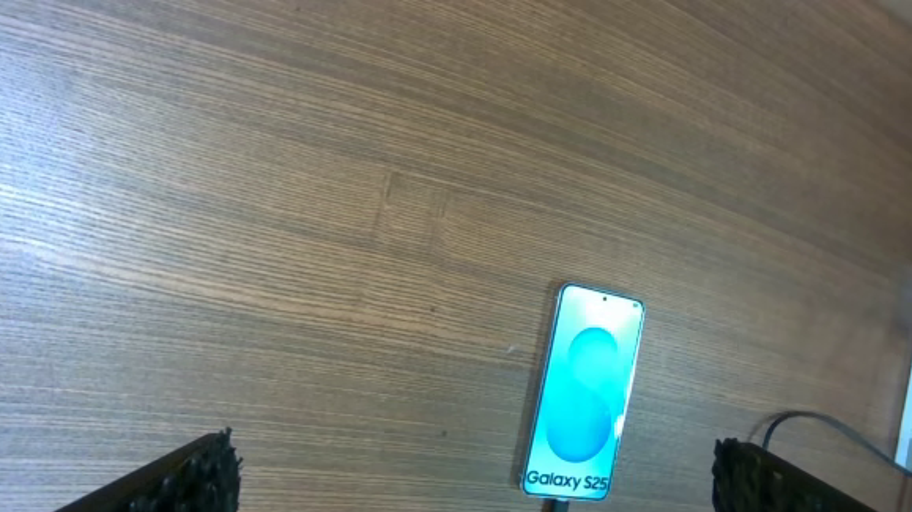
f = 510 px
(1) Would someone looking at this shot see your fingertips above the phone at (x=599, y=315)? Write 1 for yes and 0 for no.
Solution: 0.
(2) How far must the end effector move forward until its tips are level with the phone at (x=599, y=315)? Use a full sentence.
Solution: Counting only the direction the gripper points, the phone at (x=599, y=315) is ahead of the jaw tips by 0.241 meters.
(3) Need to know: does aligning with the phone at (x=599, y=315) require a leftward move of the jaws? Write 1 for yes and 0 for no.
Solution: 0
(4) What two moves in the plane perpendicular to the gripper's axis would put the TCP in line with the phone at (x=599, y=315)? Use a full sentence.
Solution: The in-plane displacement from the gripper axis to the phone at (x=599, y=315) amounts to 0.079 meters right and 0.104 meters down.
